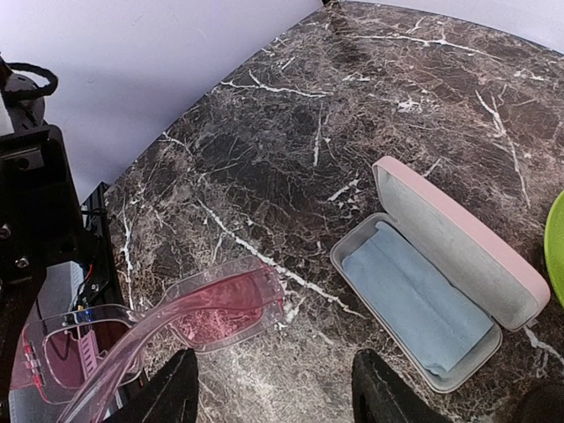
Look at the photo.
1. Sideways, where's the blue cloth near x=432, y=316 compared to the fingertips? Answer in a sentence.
The left-right offset of the blue cloth near x=432, y=316 with respect to the end effector is 12.7 centimeters to the right.
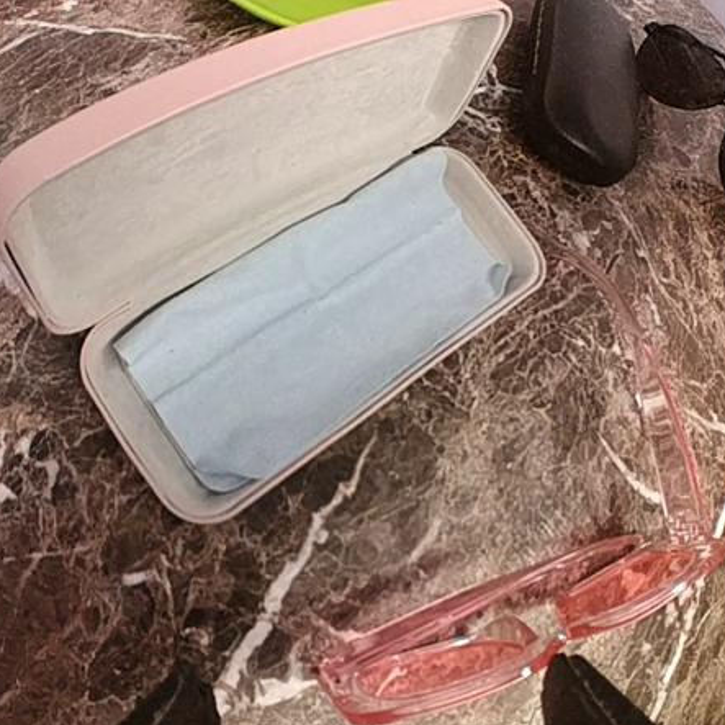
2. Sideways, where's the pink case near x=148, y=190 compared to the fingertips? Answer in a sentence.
The left-right offset of the pink case near x=148, y=190 with respect to the end effector is 6.1 centimeters to the left.
